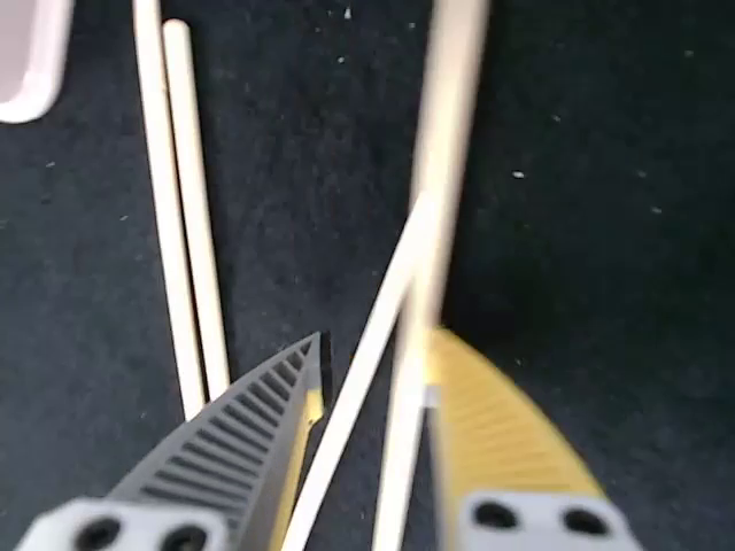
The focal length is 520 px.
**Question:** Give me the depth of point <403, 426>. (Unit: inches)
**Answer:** Point <403, 426> sits about 5.5 inches away.

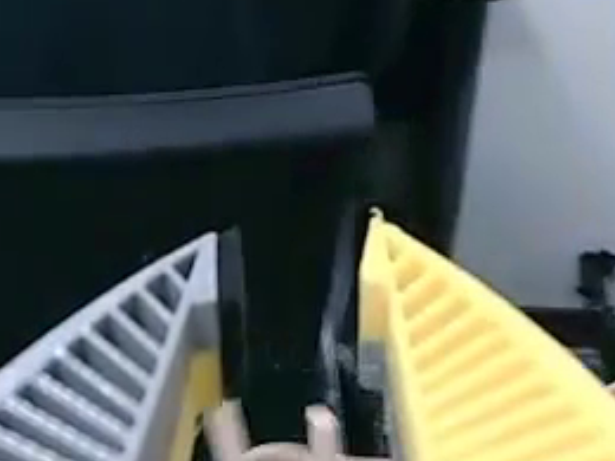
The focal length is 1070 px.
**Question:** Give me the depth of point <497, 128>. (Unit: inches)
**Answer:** Point <497, 128> sits about 62.0 inches away.

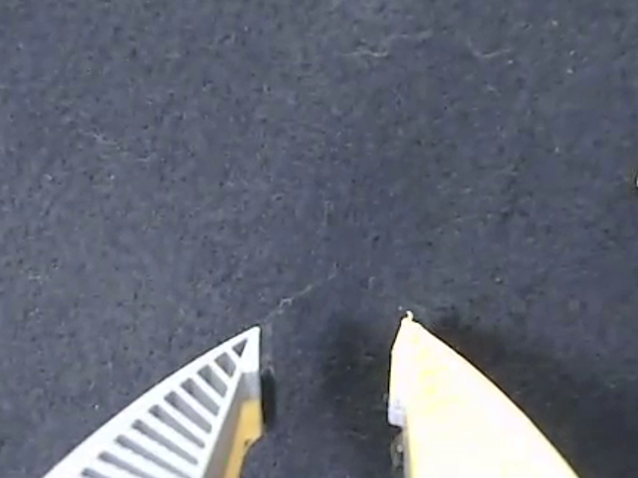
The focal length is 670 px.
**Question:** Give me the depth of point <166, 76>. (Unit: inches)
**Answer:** Point <166, 76> sits about 5.6 inches away.

